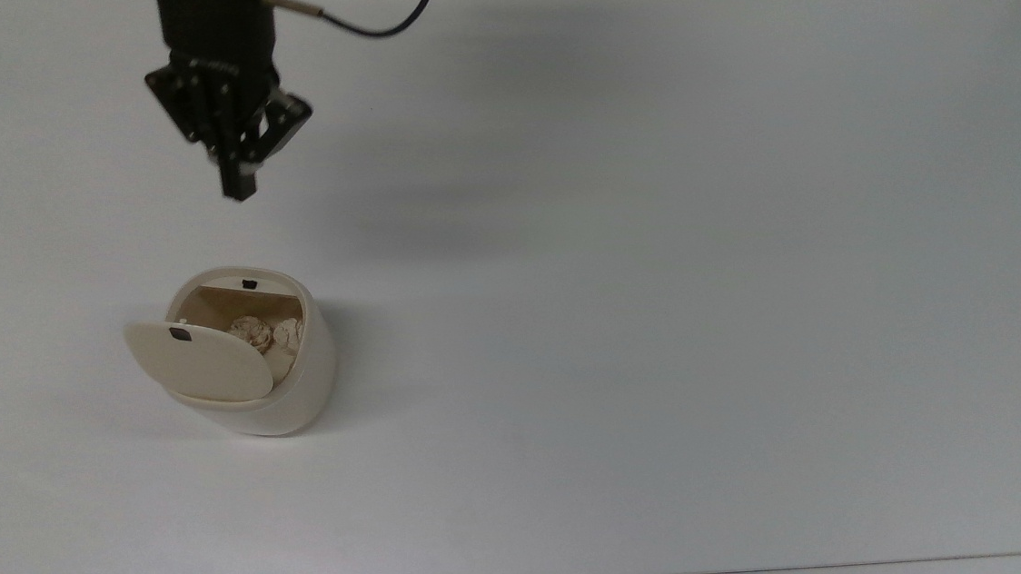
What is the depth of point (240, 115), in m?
0.584
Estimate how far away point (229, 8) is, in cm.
52.4
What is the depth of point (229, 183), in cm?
62.6
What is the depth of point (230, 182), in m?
0.623
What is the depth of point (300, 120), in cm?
58.5
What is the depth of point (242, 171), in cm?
61.8
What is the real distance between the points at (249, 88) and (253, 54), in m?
0.027
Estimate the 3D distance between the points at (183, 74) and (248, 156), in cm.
7.3
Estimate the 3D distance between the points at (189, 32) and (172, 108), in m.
0.096
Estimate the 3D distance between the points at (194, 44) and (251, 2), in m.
0.046
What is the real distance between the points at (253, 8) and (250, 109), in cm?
7.6
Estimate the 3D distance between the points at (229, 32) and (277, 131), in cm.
7.6
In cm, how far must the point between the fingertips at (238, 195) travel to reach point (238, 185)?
1.8
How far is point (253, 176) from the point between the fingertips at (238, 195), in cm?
2.6
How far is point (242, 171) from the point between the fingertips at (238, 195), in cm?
3.4
